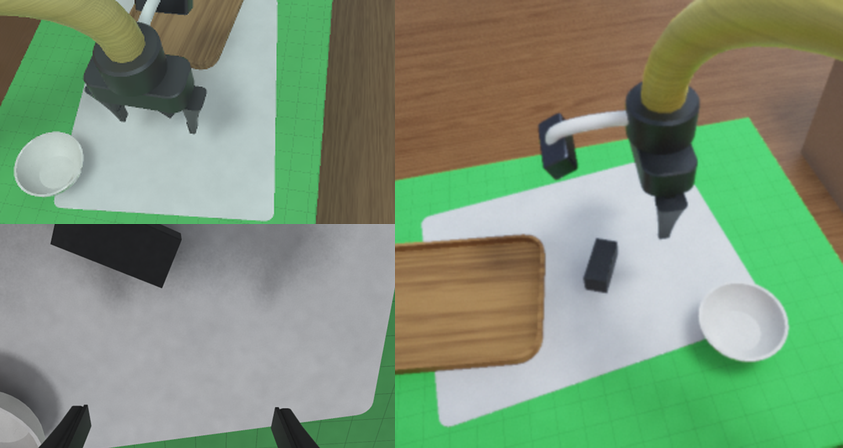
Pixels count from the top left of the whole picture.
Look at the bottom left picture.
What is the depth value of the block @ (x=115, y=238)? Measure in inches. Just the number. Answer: 5.7
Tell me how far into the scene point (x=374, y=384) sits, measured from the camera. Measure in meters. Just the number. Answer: 0.239
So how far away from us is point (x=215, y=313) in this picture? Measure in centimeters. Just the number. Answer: 19.9
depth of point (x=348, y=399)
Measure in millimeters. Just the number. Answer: 245
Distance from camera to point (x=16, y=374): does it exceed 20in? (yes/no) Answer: No.
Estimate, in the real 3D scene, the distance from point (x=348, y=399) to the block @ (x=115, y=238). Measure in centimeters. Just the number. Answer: 22.5
